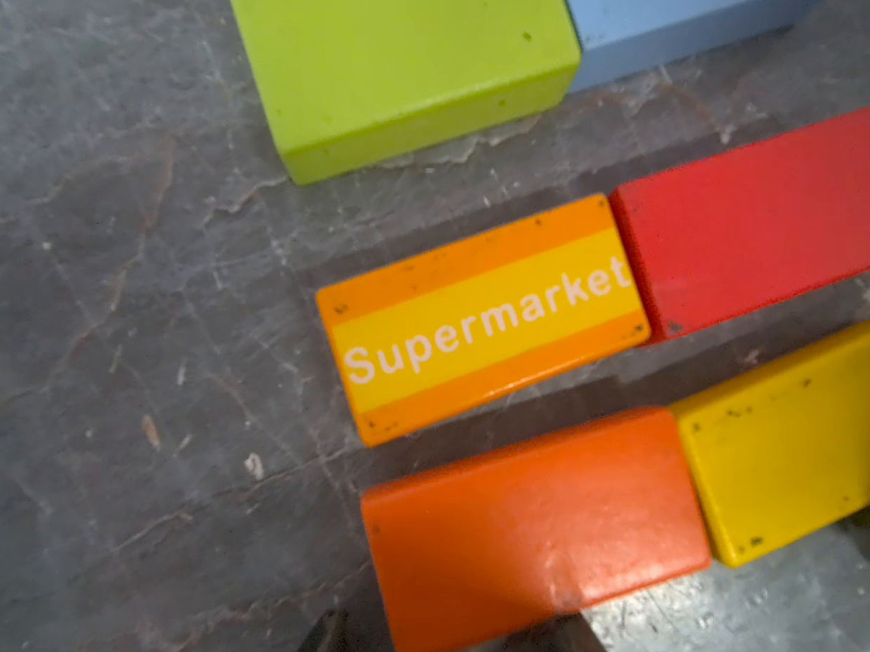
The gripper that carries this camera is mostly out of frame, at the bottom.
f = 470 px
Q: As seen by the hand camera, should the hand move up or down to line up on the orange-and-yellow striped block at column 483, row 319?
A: up
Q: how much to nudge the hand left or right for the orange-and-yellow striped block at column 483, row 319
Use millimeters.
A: 7 millimetres right
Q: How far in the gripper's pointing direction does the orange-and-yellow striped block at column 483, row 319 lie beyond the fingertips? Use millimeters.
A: 21 millimetres
